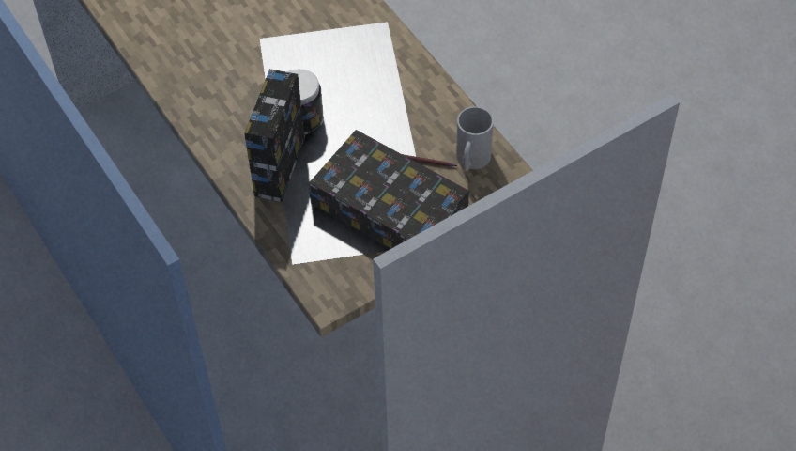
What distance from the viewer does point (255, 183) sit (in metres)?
2.81

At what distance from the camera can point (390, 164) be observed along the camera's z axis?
2805mm

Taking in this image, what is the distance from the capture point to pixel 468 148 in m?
2.80

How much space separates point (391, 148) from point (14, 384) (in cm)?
120.8

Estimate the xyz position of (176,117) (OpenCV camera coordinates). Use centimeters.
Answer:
(-43.8, -21.2, 296.4)

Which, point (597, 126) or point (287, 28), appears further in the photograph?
point (597, 126)

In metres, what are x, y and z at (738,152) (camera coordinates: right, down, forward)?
(0.867, -0.185, 3.830)

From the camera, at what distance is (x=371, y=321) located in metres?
3.56

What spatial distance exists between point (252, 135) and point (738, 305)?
4.693 ft

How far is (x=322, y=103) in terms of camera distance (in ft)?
9.56

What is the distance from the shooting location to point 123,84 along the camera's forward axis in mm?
3971

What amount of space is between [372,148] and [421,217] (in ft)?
0.60

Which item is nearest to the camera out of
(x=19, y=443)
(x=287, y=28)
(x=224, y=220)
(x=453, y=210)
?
(x=453, y=210)

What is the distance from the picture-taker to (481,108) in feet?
9.28

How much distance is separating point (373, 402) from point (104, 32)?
3.383 feet

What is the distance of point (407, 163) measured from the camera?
2.81 m

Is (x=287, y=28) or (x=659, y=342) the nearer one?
(x=287, y=28)
